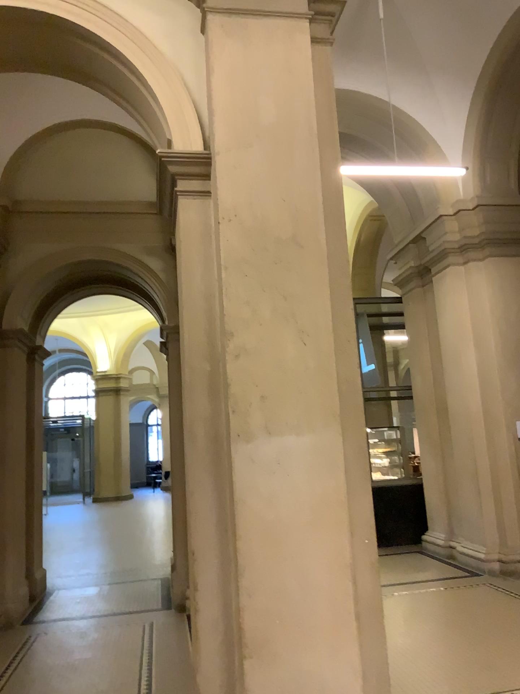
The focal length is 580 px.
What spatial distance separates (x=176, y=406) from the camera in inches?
114

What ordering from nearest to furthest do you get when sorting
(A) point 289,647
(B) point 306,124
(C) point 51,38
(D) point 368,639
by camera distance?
(A) point 289,647 < (D) point 368,639 < (B) point 306,124 < (C) point 51,38

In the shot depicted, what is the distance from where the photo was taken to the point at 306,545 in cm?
258

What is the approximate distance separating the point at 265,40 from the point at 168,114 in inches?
25.2

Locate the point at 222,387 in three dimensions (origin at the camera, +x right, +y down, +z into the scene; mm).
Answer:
(-170, 222, 2670)

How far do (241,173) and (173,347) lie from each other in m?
0.93

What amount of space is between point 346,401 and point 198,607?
1.21 metres

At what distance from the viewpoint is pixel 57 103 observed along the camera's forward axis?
11.5 ft

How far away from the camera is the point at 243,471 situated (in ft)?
8.59

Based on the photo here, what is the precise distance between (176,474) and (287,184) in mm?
1554

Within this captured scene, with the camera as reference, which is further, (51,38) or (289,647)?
(51,38)

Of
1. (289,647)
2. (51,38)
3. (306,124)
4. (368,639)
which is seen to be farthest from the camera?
(51,38)

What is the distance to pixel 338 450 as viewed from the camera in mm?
2736

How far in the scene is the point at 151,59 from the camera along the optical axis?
3.05 m

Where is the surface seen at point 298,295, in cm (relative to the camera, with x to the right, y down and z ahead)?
(19, -21, 281)

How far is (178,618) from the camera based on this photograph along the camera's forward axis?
3.36 meters

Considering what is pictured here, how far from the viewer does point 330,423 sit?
273 centimetres

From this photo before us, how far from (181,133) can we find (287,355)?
1308 millimetres

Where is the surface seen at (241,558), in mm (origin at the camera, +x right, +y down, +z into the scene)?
(-79, 972, 2568)

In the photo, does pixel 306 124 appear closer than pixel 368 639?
No

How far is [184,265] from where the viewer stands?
2963mm

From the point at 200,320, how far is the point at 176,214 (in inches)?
23.5

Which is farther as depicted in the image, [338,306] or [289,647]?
[338,306]
